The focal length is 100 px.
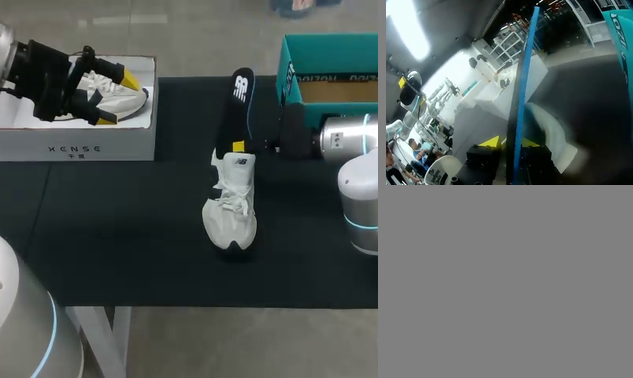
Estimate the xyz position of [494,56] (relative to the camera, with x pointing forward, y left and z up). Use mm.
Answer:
(5027, 788, 1941)

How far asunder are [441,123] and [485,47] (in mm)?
4254

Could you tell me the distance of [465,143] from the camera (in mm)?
435

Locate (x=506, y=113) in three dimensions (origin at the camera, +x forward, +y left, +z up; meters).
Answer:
(0.313, 0.010, -0.068)

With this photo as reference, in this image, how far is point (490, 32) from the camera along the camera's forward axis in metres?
4.66

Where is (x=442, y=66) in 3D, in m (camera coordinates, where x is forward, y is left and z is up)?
(3.719, 3.176, 1.315)

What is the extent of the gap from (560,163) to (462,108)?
174.3cm

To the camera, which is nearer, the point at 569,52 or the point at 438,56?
the point at 569,52

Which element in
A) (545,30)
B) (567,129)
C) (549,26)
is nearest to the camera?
(567,129)

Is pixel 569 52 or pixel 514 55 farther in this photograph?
pixel 514 55

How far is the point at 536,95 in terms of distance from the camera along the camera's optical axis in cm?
34.9

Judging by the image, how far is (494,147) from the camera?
0.08 meters

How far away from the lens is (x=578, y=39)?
7.998 feet

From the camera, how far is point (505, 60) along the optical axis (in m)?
5.11

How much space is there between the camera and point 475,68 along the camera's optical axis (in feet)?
14.72

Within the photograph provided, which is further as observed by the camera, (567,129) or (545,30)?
(545,30)

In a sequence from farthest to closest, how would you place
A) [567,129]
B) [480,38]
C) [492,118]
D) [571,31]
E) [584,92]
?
[480,38]
[571,31]
[492,118]
[584,92]
[567,129]

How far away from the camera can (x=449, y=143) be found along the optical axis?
1.75 m

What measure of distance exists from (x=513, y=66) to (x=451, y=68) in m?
4.47

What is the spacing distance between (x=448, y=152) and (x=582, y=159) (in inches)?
80.94

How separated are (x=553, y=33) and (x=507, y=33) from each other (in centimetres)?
211.1

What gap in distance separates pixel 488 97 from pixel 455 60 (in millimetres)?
4480

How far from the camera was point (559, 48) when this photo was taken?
304.9cm
